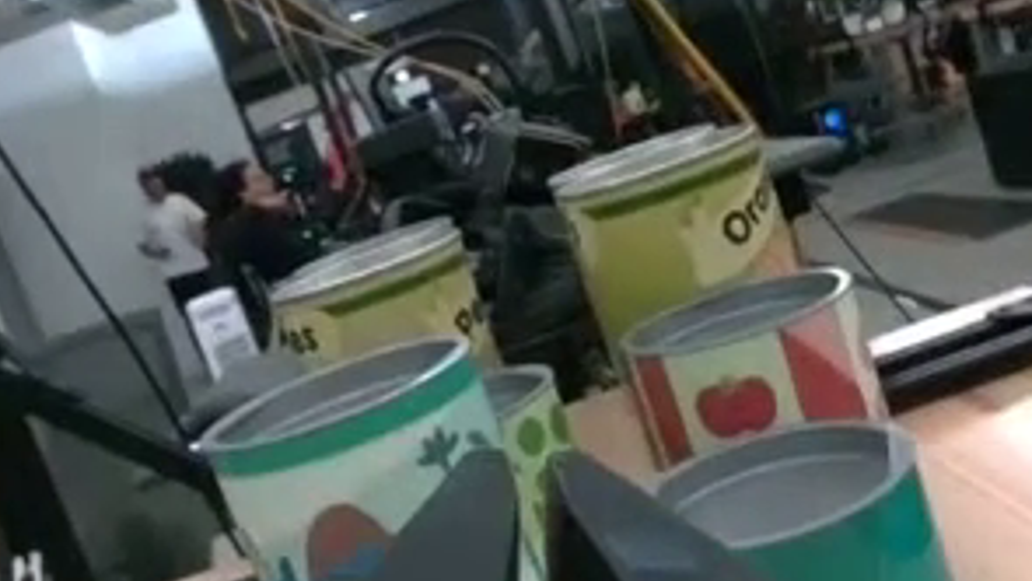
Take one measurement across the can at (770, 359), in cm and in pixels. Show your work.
Real size ≈ 6.0 cm
Edges: (634, 391), (863, 339)
Size in pixels = √((863 - 634)² + (391 - 339)²) = 235 px
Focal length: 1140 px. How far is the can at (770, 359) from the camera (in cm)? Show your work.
Distance = focal length × real size / size in pixels = 1140 × 6.0 / 235 = 29.1 cm
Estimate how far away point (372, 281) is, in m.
0.347
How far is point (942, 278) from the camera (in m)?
4.152
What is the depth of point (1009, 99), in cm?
498.9
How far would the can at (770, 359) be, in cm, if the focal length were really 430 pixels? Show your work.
Distance = focal length × real size / size in pixels = 430 × 6.0 / 235 = 11.0 cm
